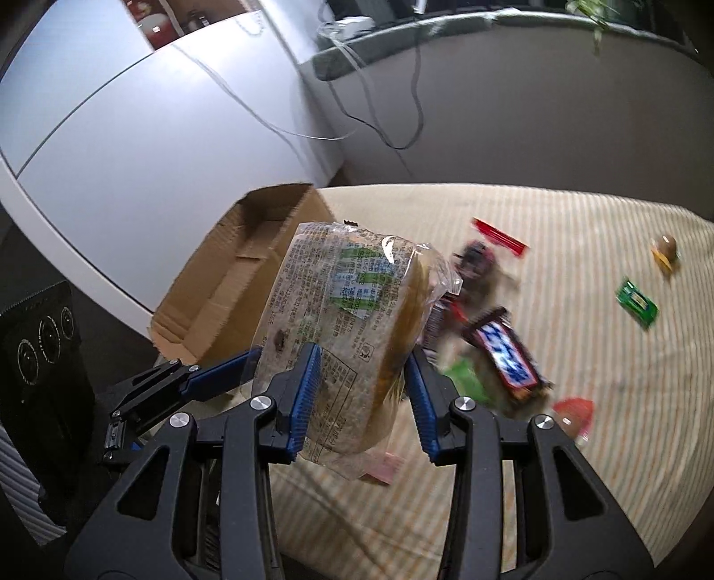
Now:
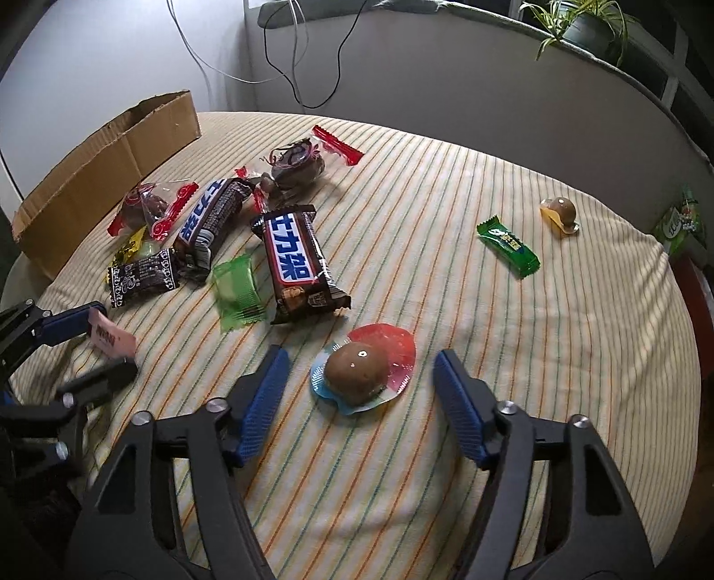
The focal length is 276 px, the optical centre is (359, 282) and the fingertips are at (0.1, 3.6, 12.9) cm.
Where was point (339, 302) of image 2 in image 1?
[545, 387]
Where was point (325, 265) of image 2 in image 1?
[535, 364]
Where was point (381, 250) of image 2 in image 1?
[560, 333]
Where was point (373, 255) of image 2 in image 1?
[557, 339]
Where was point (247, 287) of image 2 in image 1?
[478, 389]
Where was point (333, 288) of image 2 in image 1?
[544, 382]
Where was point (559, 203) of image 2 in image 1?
[665, 242]
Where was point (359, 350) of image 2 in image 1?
[564, 418]
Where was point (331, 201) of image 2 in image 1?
[511, 293]
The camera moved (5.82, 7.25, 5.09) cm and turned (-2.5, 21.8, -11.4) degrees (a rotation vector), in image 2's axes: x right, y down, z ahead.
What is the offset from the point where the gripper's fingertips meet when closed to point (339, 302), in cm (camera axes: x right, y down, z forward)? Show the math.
In image 1: (545, 387)
Lens distortion: too large to triangulate
Estimated depth ≈ 13.0 cm
Right of the camera = (x - centre x) * depth / focal length = (339 - 359) * 13.0 / 276 = -0.9 cm
Down from the camera = (y - centre y) * depth / focal length = (302 - 282) * 13.0 / 276 = 0.9 cm
Offset = (right, down, depth) - fingertips = (-0.9, 0.9, 13.0) - (0.1, 3.6, 12.9) = (-1.0, -2.7, 0.1) cm
Between the fingers? no
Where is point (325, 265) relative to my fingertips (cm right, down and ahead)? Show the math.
In image 1: (535, 364)
Lens distortion: too large to triangulate
Estimated depth ≈ 13.0 cm
Right of the camera = (x - centre x) * depth / focal length = (325 - 359) * 13.0 / 276 = -1.6 cm
Down from the camera = (y - centre y) * depth / focal length = (265 - 282) * 13.0 / 276 = -0.8 cm
Offset = (right, down, depth) - fingertips = (-1.6, -0.8, 13.0) - (0.1, 3.6, 12.9) = (-1.7, -4.4, 0.1) cm
Between the fingers? no
